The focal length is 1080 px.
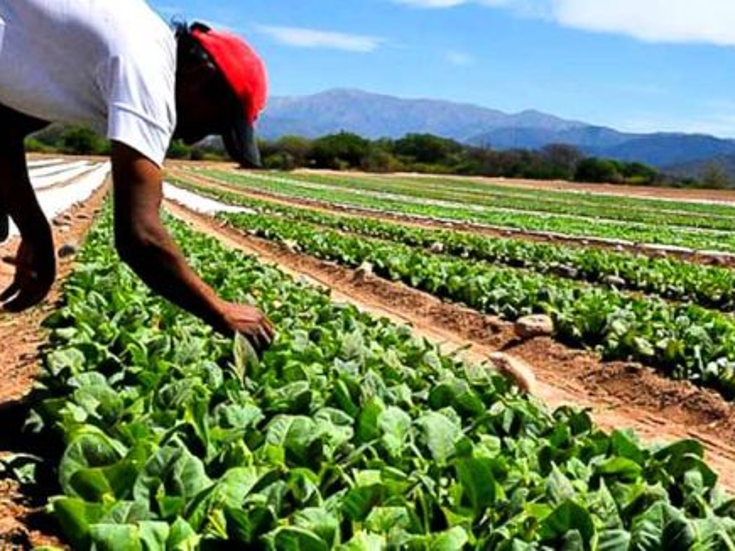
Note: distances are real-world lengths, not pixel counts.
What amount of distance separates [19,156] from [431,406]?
1.86 m

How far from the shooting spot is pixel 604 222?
31.5 metres

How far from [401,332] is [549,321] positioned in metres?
3.23

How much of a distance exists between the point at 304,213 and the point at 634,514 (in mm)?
25859

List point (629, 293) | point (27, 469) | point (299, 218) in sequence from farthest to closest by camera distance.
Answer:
1. point (299, 218)
2. point (629, 293)
3. point (27, 469)

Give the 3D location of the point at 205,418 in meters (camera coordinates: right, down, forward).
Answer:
(-0.54, 0.48, 3.61)

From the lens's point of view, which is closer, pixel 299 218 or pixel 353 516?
pixel 353 516

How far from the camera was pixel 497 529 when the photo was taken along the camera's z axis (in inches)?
112

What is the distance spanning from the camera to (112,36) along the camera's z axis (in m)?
3.09

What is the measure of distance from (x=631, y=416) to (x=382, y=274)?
23.9 ft

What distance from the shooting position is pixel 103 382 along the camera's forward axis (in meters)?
4.15

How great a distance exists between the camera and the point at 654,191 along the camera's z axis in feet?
237

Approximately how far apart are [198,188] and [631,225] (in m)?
21.0

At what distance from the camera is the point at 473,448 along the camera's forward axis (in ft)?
11.6

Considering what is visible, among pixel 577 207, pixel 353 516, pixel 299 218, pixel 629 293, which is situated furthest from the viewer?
pixel 577 207

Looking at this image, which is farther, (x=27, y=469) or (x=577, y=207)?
(x=577, y=207)

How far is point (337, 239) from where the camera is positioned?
17716 mm

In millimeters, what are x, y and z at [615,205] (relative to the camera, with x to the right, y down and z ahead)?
(11049, -3118, 47855)

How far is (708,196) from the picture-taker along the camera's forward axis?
66846mm

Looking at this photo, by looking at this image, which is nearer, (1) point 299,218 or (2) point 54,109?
(2) point 54,109

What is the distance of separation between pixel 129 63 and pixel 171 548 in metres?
1.34

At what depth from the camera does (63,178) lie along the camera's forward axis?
138 feet

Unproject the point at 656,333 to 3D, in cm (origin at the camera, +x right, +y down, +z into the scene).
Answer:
(218, 44, 811)
